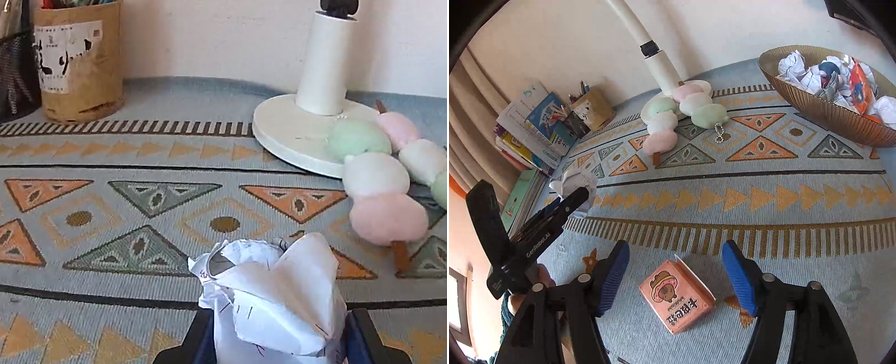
- the spot at pixel (198, 198) depth value: 9.9 inches
- lens-to-cork pen holder located at (78, 63) distance: 12.5 inches
- the crumpled white paper ball located at (275, 320) vs the spot at pixel (348, 178) nearer: the crumpled white paper ball located at (275, 320)
- larger camera distance the spot at pixel (244, 174) or the plush dango skewer located at (391, 179): the spot at pixel (244, 174)
- depth offset the spot at pixel (432, 122) relative to the spot at pixel (327, 148): 4.3 inches
- deeper object, the spot at pixel (269, 123) vs the spot at pixel (126, 109): the spot at pixel (126, 109)
